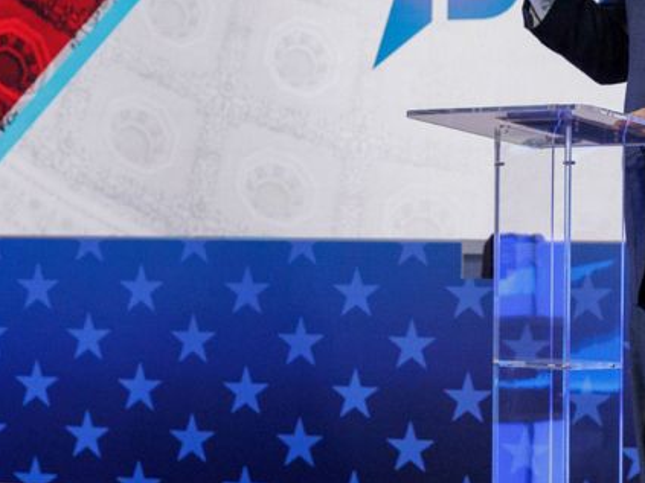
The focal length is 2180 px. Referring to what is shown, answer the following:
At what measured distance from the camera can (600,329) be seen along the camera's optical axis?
2.85 meters

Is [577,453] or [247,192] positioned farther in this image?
[247,192]

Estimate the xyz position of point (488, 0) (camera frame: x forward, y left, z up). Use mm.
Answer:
(6242, -473, 687)

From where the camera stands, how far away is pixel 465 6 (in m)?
6.26

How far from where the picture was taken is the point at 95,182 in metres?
6.63

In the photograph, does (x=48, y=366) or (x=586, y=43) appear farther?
(x=48, y=366)

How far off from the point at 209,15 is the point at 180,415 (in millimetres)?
1415

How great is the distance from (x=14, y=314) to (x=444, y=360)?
119 centimetres

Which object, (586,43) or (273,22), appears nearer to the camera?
(586,43)

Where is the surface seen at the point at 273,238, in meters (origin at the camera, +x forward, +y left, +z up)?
(5.56, 0.12, 0.01)

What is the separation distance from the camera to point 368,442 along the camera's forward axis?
18.1 feet

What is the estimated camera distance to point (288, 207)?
6467mm

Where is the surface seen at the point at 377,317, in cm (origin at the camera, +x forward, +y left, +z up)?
(552, -14, -19)

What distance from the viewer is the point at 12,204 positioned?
21.9ft

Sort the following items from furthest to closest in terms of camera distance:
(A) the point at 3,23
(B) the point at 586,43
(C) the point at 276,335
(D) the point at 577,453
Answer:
(A) the point at 3,23
(C) the point at 276,335
(B) the point at 586,43
(D) the point at 577,453

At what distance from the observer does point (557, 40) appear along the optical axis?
3374 millimetres

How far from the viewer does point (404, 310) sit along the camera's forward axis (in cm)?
550

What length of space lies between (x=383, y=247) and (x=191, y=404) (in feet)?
2.14

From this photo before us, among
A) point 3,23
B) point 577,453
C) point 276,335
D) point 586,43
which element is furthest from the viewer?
point 3,23

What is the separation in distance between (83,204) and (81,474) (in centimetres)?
115

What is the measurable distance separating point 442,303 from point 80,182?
1612 mm

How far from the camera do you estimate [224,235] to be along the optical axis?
622cm

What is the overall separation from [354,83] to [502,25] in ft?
1.54
